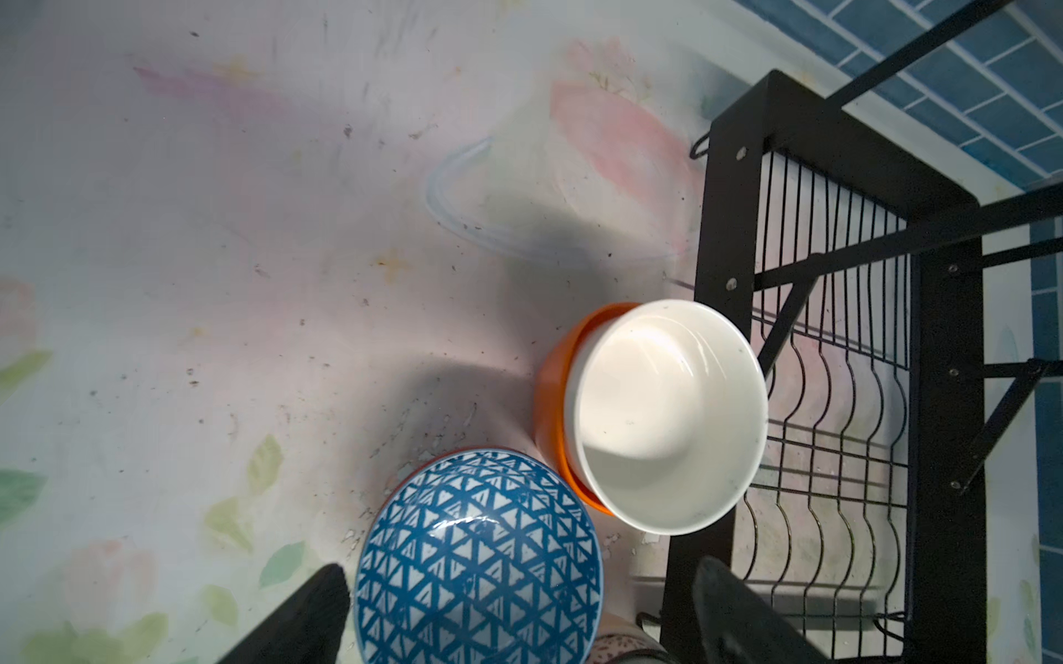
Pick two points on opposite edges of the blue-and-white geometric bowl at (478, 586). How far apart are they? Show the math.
Physical span ≈ 11.4 cm
Edge pixels: (361, 556), (600, 556)
Apparent span = 600 − 361 = 239 px
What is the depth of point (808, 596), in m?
0.332
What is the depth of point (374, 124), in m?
0.247
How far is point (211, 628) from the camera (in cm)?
19.8
